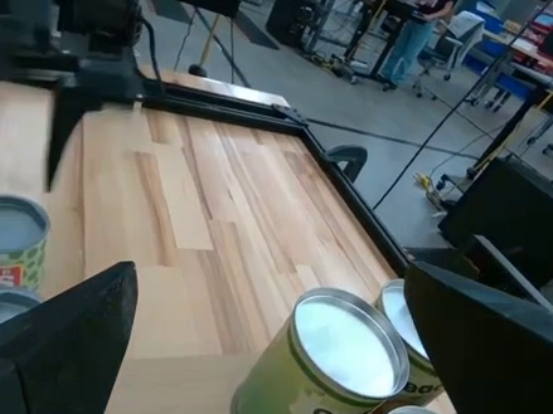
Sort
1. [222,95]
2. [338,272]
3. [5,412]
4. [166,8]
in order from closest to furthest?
[5,412] → [338,272] → [222,95] → [166,8]

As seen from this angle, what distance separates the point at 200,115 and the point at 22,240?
1.443 ft

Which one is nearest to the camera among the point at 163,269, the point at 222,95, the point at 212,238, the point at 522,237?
the point at 163,269

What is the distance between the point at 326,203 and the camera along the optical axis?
633 millimetres

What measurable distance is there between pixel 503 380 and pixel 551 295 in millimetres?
2901

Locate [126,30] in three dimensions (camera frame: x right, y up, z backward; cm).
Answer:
(-21.2, 25.0, -55.9)

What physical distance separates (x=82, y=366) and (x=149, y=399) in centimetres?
20.1

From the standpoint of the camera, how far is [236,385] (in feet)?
0.924

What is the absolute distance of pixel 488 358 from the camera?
0.081m

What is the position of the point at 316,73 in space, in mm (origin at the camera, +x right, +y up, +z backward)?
(423, 1431, -4423)

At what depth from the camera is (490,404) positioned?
0.081 meters

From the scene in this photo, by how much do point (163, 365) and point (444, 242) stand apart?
2.612 meters

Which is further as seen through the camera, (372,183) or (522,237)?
(372,183)

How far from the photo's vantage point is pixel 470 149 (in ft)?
13.294

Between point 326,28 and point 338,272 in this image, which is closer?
point 338,272

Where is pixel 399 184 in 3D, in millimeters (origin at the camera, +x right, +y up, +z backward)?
(895, 166, -3078)

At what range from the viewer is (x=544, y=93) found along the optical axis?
8.430 feet

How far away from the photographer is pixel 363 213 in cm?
62.3

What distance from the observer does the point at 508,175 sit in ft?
7.798

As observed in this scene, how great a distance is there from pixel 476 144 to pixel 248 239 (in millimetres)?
4271

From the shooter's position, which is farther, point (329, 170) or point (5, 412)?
point (329, 170)

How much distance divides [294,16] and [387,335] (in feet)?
16.589

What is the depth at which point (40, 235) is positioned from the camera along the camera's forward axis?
293 mm
